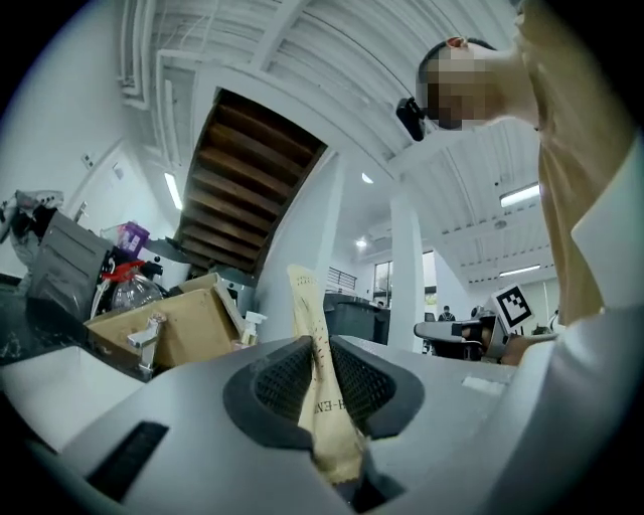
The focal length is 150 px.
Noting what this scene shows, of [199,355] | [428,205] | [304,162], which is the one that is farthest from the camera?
[428,205]

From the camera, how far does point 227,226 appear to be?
6.394 feet

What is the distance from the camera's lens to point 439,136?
1065 millimetres

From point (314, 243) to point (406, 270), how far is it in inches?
36.84

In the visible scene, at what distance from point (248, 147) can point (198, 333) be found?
5.925 feet

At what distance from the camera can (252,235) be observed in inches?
83.48

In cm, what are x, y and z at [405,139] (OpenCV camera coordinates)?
(92.7, -134.6, 131.8)

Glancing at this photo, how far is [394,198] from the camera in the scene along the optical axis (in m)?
1.809

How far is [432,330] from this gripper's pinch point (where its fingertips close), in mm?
202

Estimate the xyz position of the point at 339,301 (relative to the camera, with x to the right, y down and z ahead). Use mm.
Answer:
(126, 308, 1078)

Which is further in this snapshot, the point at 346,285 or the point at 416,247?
the point at 346,285

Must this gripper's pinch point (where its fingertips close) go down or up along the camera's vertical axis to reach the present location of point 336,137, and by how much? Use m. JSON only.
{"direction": "up", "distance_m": 1.259}

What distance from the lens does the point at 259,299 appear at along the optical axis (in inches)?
81.52

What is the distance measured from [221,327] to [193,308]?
10.4 centimetres

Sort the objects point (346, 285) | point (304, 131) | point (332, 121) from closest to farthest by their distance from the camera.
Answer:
point (332, 121)
point (304, 131)
point (346, 285)

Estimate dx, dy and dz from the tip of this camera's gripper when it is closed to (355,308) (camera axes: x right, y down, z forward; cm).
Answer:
(24.8, 32.5, 101.0)

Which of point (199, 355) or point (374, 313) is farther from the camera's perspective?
point (374, 313)

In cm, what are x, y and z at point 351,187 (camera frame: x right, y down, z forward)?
(79.5, -193.7, 384.6)

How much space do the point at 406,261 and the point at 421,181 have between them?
127.1 centimetres

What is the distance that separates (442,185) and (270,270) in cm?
274.7

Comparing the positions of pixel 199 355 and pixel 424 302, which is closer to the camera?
pixel 199 355

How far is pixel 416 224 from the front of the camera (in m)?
1.566

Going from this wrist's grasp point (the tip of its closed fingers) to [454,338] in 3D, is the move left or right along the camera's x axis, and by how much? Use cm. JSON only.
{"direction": "right", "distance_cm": 18.9}

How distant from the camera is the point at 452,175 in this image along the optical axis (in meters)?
1.503

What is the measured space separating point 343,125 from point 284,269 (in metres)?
1.573

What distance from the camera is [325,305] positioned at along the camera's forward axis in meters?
1.096

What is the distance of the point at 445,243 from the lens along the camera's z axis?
8.883 feet
